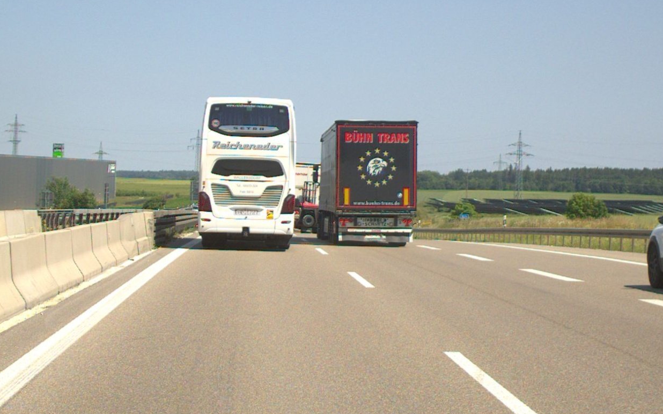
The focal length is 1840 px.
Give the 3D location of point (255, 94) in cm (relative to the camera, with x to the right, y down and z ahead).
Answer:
(-195, -285, 4677)

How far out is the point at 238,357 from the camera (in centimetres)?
1634

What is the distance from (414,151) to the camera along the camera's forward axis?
5688 centimetres

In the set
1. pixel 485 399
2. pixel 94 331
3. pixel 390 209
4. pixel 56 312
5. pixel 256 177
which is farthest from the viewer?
pixel 390 209

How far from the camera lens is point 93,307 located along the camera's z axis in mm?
22816

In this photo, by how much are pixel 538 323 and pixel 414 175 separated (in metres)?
36.0

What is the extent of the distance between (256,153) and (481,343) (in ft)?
94.4

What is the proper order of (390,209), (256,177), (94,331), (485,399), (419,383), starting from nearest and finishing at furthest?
(485,399)
(419,383)
(94,331)
(256,177)
(390,209)

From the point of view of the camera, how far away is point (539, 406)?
42.5ft

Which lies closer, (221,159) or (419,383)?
(419,383)

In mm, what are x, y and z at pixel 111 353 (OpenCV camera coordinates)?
(-1988, 1315, 16598)

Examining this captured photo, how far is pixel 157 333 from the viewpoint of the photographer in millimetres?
18953

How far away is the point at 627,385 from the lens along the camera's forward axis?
47.4 ft

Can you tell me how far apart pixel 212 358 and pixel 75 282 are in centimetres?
1036

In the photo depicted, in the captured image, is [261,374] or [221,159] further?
[221,159]

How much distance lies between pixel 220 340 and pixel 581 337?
3799 mm

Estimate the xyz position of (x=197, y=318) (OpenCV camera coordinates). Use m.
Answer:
(-1.55, 1.27, 21.09)

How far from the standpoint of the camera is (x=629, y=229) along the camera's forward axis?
6512cm

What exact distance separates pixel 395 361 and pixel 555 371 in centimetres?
150

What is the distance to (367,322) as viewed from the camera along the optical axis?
21098mm

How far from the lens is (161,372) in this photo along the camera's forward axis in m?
15.0

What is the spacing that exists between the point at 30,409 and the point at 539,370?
16.3 feet

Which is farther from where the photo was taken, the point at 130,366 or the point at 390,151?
the point at 390,151
